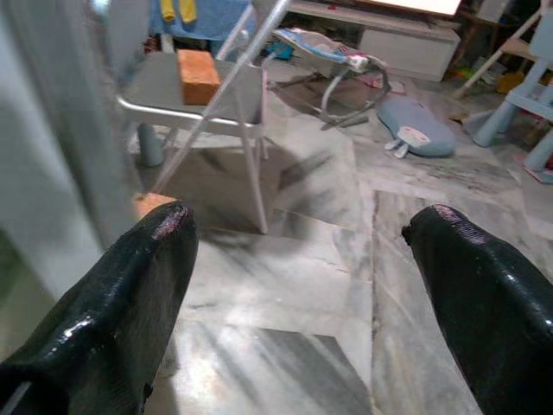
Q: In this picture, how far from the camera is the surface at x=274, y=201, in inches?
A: about 49.7 inches
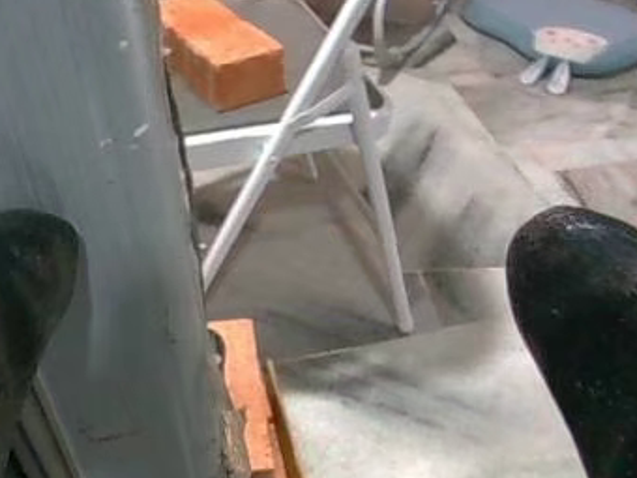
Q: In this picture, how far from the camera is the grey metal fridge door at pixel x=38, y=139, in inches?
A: about 3.8 inches
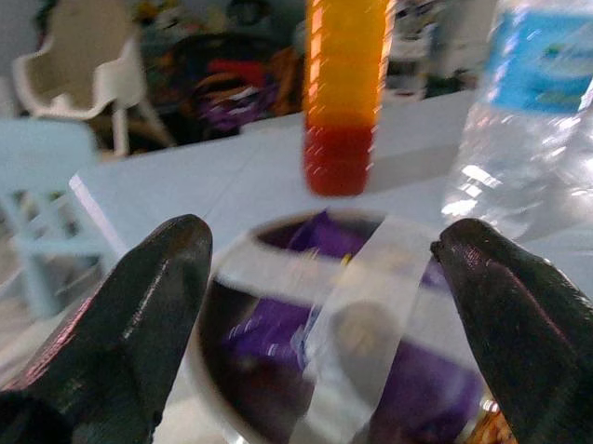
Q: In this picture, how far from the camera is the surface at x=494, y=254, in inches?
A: about 3.0 inches
